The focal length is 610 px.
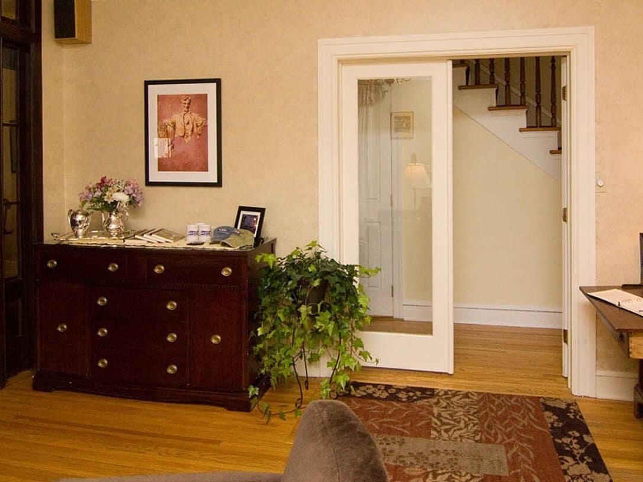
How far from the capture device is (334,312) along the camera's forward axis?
3545 mm

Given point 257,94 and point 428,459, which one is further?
point 257,94

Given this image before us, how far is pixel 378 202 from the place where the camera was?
418cm

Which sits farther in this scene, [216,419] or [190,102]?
[190,102]

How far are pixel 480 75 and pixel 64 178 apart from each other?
3602 mm

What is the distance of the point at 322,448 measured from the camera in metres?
1.14

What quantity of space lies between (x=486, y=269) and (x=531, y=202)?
2.36 feet

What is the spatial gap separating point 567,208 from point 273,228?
190 centimetres

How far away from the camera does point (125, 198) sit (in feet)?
13.3

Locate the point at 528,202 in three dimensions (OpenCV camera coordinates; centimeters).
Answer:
(183, -34, 529)

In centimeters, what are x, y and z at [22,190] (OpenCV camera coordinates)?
(-198, -33, 418)

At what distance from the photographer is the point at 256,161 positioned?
13.5 ft

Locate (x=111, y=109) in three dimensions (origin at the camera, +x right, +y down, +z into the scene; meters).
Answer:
(-1.47, -0.92, 4.39)

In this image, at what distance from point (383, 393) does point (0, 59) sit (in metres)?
3.17

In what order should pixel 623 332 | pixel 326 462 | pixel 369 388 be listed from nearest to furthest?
pixel 326 462, pixel 623 332, pixel 369 388

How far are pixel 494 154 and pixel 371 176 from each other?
1.69 meters

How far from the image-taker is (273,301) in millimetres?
3549

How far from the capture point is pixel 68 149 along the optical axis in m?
4.46

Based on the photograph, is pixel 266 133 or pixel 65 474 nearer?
pixel 65 474

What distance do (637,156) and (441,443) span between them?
2.03 metres

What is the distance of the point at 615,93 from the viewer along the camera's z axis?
11.5ft

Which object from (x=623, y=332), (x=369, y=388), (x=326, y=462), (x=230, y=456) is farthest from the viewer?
(x=369, y=388)

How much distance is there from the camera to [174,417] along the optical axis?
3518mm
